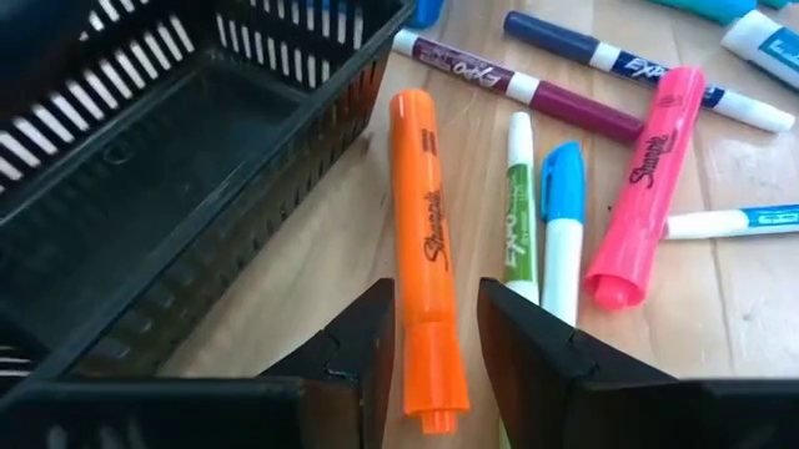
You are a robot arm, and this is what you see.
If you spun the picture half a turn, which of the pink marker at [617, 278] or the orange marker at [437, 394] would sit higher in the frame?
[a] the orange marker [b] the pink marker
a
A tight bounding box around the orange marker at [437, 394] must grow to also include the pink marker at [617, 278]. Which side edge has to be pushed outward, the left or right one?
[a] left [b] right
b
Suppose a coordinate system puts the pink marker at [617, 278] at a lower x than the orange marker at [437, 394]. Toward which image side, left or right, does x increase?
[a] right [b] left
b
